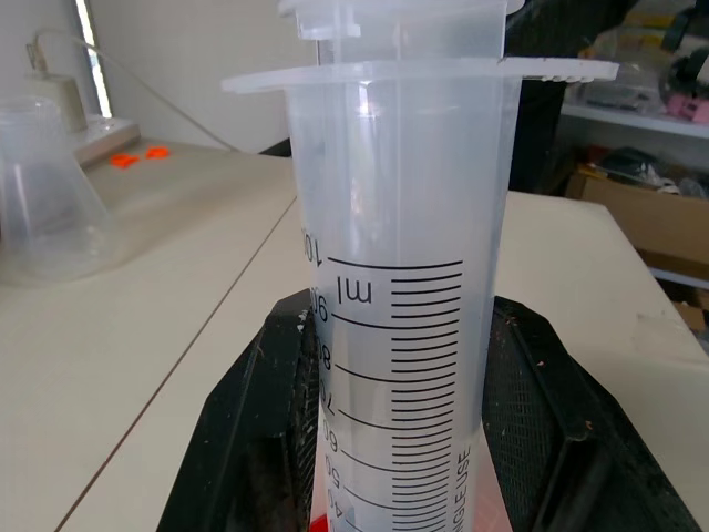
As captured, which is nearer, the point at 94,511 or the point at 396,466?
the point at 396,466

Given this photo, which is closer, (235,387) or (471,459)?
(235,387)

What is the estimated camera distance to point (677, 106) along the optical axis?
3.914 feet

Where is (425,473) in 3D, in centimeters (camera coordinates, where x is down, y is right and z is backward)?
(4.2, 1.5, -8.7)

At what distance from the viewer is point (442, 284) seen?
72 mm

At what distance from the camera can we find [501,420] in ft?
0.26

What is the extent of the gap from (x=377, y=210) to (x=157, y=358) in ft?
0.89

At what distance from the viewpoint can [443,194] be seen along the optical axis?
6.8cm

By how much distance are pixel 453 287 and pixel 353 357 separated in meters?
0.02

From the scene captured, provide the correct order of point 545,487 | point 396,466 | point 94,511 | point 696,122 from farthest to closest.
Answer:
1. point 696,122
2. point 94,511
3. point 396,466
4. point 545,487

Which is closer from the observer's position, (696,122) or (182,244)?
(182,244)

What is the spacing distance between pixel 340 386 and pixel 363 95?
0.05m

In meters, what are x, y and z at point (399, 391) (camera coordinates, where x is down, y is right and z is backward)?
(0.023, 0.009, -0.079)

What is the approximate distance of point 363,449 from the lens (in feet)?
0.28

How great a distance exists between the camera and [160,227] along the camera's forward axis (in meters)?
0.43

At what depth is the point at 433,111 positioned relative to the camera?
0.210 feet

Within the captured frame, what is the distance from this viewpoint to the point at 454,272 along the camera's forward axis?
0.07 meters

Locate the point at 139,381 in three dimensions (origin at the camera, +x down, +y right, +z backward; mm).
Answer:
(72, -134, -274)

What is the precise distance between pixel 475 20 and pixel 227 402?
0.07 m

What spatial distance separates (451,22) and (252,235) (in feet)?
1.28

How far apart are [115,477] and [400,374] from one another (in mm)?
216

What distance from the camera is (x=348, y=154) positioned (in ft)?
0.22

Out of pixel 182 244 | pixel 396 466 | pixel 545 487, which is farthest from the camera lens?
pixel 182 244
